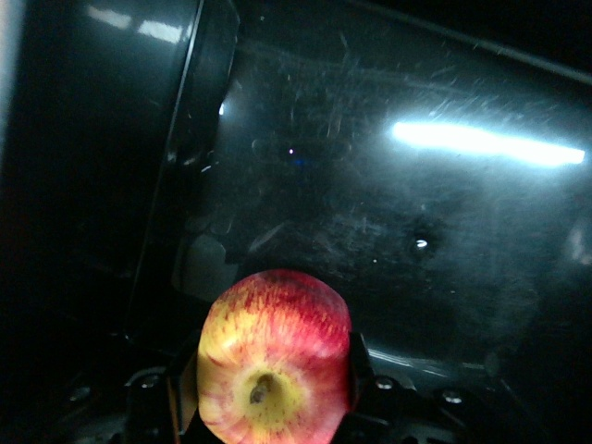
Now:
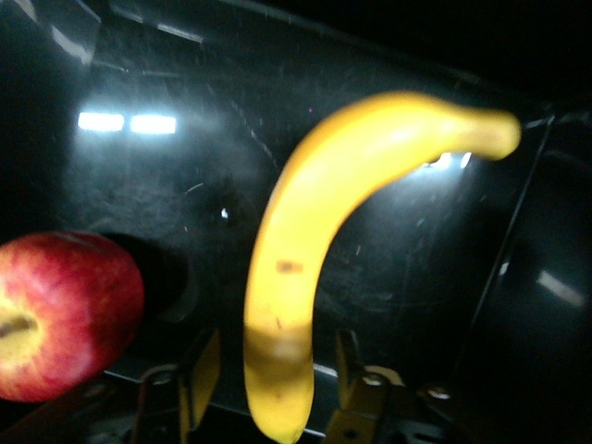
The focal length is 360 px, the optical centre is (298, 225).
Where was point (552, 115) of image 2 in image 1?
out of view
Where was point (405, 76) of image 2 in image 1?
out of view
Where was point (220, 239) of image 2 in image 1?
[411, 271]
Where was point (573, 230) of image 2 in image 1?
out of view
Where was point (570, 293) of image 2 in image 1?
out of view
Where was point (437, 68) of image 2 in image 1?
out of view
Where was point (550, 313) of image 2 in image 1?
out of view
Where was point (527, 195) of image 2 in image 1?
out of view
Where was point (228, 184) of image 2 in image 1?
[425, 216]
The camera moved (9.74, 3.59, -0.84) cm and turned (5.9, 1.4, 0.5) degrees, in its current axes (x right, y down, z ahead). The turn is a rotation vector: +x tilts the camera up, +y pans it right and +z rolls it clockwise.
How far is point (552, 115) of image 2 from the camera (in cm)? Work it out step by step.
Match in image 1: out of view, so can't triangulate
Depth ≈ 18.6 cm
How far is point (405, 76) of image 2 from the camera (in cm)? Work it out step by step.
Match in image 1: out of view, so can't triangulate
Depth ≈ 18.5 cm
